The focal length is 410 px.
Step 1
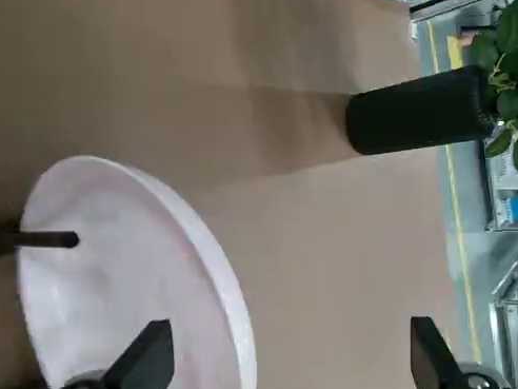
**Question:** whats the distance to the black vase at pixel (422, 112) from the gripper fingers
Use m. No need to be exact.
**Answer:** 0.42

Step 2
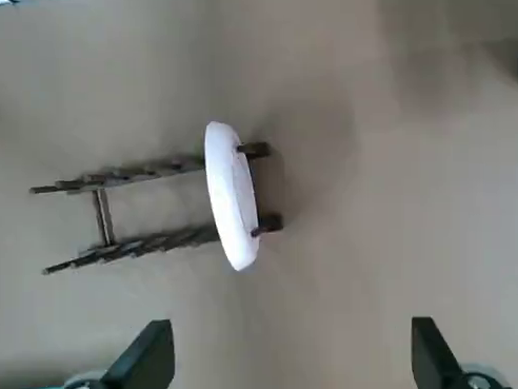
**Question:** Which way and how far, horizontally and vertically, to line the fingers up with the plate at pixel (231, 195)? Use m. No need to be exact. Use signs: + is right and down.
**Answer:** [-0.08, 0.00]

